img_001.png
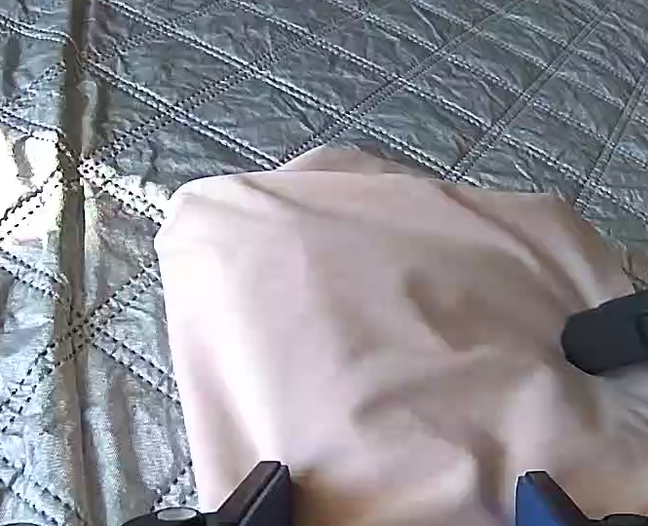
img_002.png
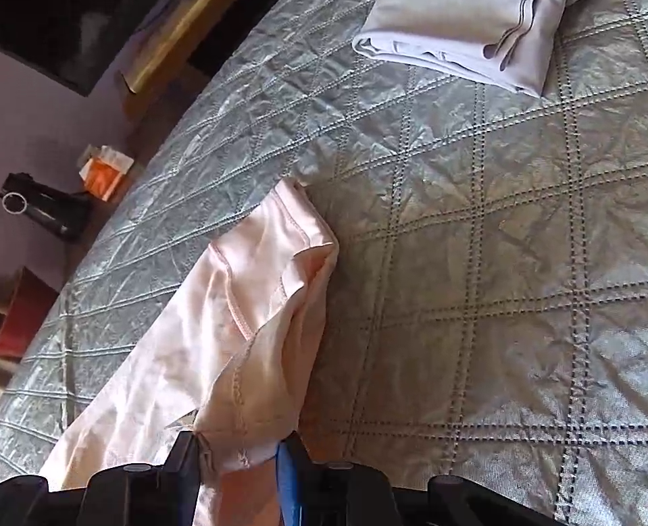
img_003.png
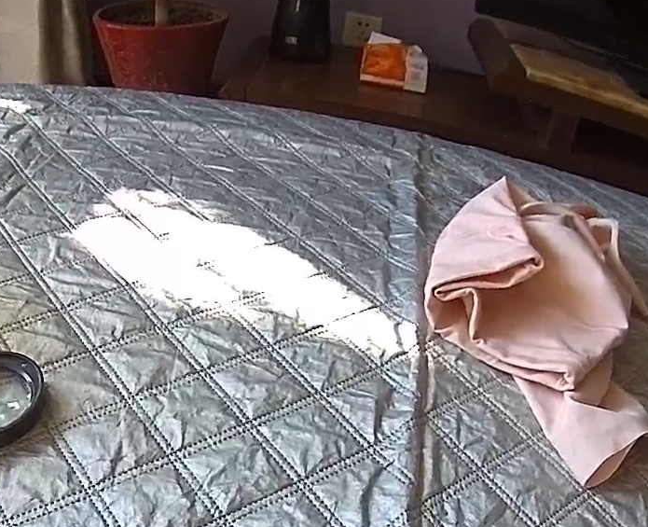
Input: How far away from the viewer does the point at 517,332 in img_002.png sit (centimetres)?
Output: 18.4
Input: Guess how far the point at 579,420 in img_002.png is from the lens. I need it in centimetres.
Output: 15.1
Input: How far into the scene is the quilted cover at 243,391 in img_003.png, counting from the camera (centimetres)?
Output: 41.4
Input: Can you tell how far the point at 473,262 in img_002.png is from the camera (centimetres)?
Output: 21.4
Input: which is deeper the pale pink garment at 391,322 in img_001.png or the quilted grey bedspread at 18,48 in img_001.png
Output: quilted grey bedspread
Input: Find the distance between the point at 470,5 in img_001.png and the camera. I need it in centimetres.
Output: 43.5
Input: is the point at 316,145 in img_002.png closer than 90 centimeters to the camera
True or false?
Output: true
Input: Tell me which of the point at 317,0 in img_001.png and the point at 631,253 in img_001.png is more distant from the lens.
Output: point at 317,0 in img_001.png
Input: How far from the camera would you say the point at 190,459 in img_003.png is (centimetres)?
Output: 36.4
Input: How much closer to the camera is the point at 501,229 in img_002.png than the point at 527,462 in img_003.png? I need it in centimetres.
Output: 19.3
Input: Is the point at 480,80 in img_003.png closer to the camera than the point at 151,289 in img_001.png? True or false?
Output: false
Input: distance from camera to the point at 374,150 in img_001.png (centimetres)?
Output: 28.8
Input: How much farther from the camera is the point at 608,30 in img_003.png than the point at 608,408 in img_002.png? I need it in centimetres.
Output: 109.0
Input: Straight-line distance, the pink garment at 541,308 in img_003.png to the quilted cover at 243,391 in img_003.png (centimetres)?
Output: 23.0
